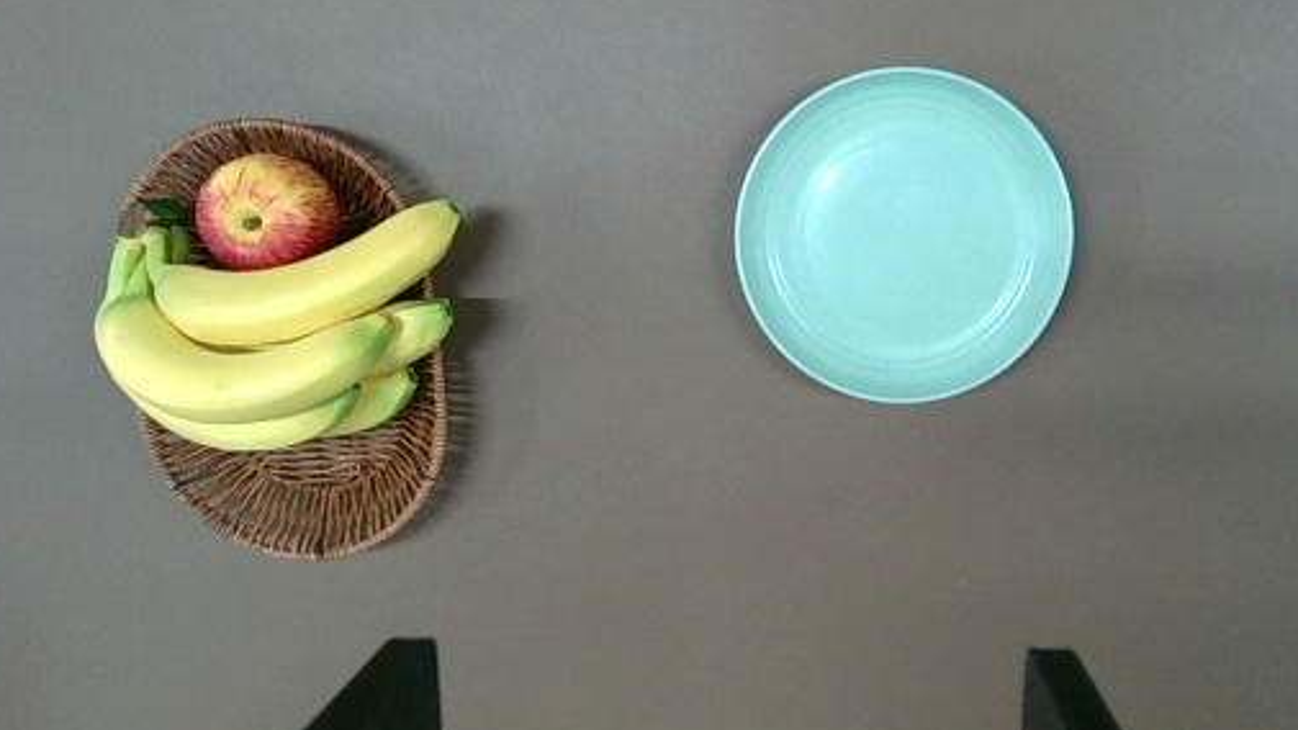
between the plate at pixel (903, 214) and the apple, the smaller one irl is the apple.
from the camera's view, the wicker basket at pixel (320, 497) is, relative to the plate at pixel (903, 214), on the left.
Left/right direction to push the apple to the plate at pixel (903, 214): right.
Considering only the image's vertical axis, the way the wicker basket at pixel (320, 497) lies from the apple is down.
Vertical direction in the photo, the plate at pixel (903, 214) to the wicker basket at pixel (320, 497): down.
